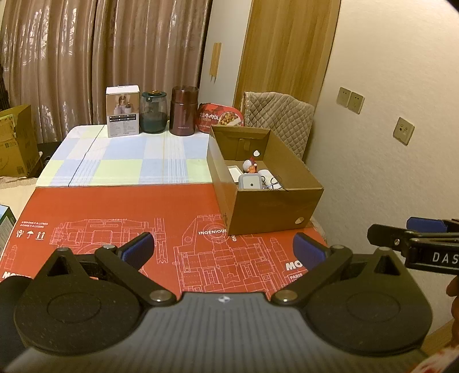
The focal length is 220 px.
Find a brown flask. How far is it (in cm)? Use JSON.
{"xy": [184, 110], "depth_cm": 80.1}
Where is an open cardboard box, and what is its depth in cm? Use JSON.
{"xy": [275, 212], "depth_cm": 45.6}
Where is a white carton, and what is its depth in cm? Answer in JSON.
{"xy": [123, 110], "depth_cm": 72.3}
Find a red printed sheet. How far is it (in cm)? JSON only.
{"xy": [120, 217], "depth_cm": 46.1}
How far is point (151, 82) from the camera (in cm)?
149.9
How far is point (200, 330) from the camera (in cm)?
4.6
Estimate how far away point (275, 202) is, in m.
0.435
